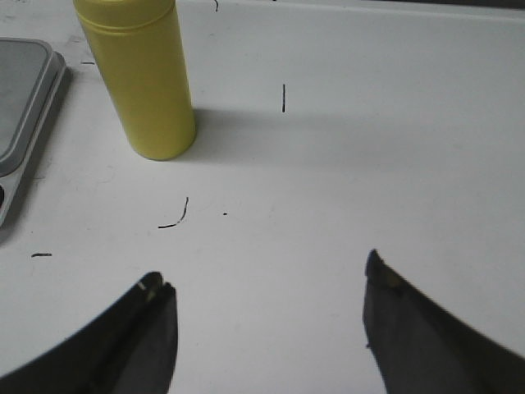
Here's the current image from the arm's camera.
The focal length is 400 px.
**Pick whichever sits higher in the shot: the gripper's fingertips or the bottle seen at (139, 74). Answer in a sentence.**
The bottle seen at (139, 74) is higher in the shot.

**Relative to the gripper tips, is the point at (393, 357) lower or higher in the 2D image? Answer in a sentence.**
The point at (393, 357) is lower in the 2D image.

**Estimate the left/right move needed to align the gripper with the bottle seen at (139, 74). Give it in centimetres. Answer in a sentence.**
Lining my fingers up with the bottle seen at (139, 74) takes a sideways move of 8.6 cm left.

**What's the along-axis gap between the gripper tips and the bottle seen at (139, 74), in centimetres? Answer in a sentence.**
The along-axis distance from the fingertips to the bottle seen at (139, 74) works out to 18.8 cm.

